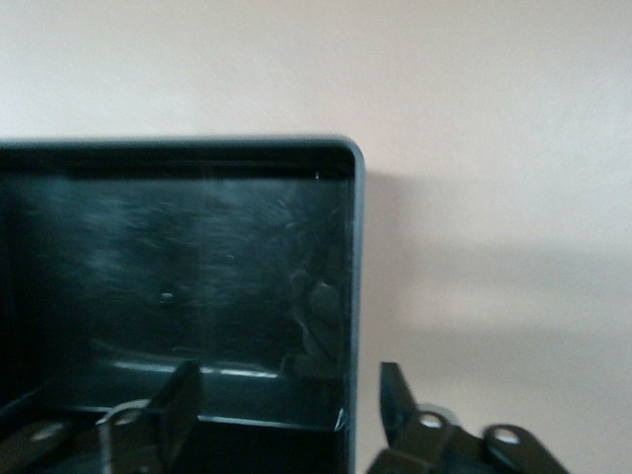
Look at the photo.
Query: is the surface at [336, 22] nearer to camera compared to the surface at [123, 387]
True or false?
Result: true
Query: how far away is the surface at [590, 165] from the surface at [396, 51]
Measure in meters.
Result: 0.162 meters
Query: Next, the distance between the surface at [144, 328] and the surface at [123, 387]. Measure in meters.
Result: 0.062 meters
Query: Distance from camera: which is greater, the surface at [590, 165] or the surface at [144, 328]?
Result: the surface at [144, 328]
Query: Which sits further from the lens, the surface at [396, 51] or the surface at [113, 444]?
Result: the surface at [396, 51]
